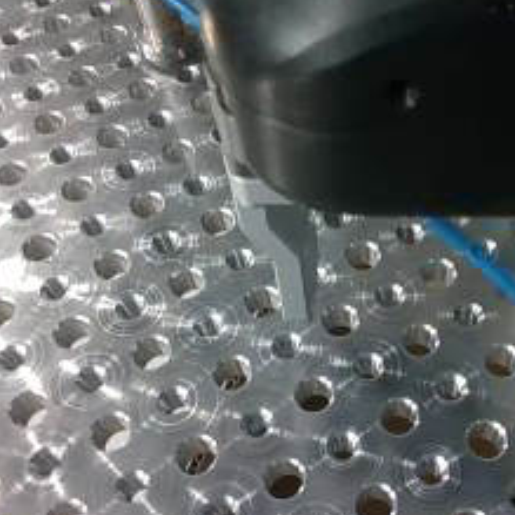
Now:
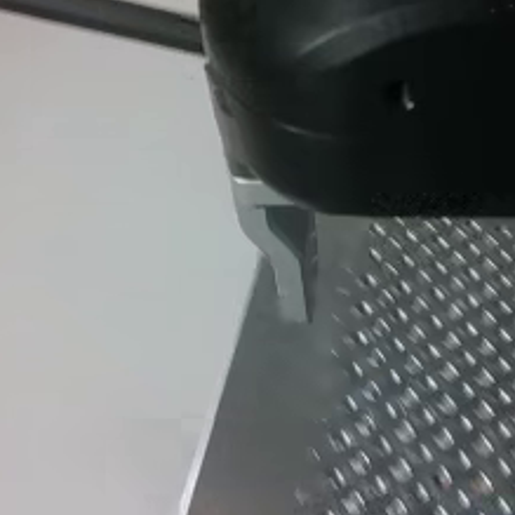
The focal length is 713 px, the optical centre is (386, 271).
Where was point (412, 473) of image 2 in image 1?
out of view
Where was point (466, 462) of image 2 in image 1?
out of view
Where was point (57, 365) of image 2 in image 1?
out of view
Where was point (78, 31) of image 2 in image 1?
out of view
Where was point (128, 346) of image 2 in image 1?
out of view
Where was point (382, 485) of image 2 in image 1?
out of view
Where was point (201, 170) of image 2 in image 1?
out of view
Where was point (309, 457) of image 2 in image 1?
out of view
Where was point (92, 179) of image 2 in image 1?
out of view
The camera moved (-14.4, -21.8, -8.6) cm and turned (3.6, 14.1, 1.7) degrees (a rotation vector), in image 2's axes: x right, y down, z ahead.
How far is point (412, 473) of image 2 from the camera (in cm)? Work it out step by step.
Same point in image 1: out of view, so can't triangulate
Depth by eye ≈ 34.3 cm
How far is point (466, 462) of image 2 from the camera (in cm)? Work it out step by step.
Same point in image 1: out of view, so can't triangulate
Depth by eye ≈ 35.4 cm
